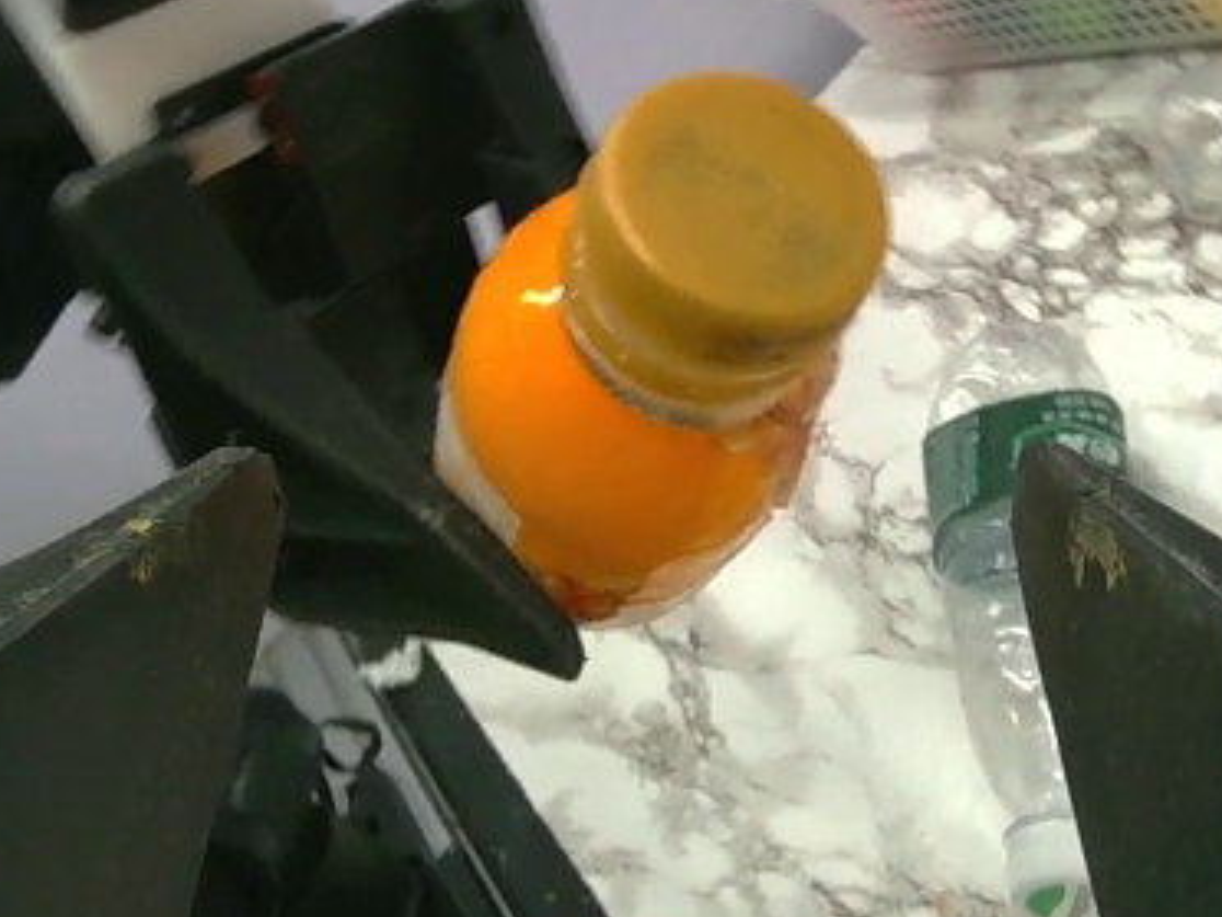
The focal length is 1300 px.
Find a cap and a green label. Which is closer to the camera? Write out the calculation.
Cap: at (730, 211), depth ~ 16.0 cm
Green label: at (970, 451), depth ~ 47.2 cm
Compare the depths: 16.0 < 47.2
Closer to the camera: cap
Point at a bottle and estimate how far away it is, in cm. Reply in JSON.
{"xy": [642, 353], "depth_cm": 16.5}
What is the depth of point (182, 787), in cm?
12.0
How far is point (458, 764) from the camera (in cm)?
62.2
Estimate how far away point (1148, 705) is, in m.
0.11
